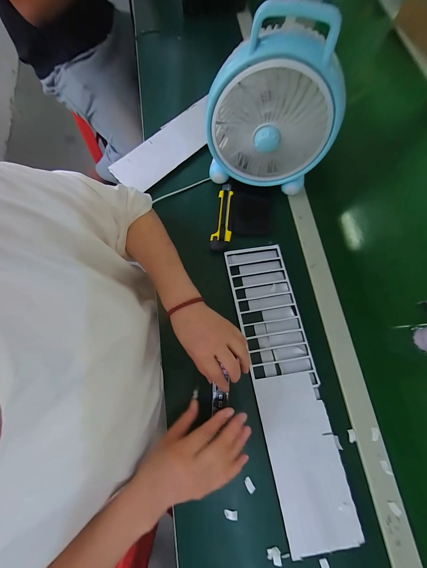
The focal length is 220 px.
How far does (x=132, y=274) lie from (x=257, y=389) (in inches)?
11.70

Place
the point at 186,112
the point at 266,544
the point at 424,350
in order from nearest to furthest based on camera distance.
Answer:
the point at 266,544 < the point at 424,350 < the point at 186,112

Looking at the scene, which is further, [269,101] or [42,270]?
[269,101]

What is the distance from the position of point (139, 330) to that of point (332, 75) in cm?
43.5

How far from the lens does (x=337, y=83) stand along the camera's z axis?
319 millimetres

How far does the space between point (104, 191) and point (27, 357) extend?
24.0 centimetres

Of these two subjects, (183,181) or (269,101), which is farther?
(183,181)

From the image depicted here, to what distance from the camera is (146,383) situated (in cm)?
31.0

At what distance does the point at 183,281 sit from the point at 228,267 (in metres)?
0.107

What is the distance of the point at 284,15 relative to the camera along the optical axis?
0.904 feet

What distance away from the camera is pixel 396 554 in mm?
324

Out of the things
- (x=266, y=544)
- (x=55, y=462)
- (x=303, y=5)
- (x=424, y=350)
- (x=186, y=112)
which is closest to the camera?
(x=55, y=462)

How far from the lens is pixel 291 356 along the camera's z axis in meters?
0.391

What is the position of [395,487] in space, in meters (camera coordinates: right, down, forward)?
(0.274, 0.309, 0.344)

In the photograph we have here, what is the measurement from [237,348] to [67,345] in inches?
8.39

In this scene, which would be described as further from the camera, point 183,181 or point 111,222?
point 183,181

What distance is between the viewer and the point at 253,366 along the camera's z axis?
383 millimetres

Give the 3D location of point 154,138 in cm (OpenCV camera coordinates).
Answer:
(-13.8, -33.9, 51.8)

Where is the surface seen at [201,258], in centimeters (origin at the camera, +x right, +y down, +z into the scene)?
(-2.5, -5.0, 44.8)

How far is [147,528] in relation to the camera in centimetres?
27.1

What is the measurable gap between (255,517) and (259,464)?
69mm

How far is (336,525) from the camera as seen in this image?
319mm

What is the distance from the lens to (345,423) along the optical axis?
0.376 metres
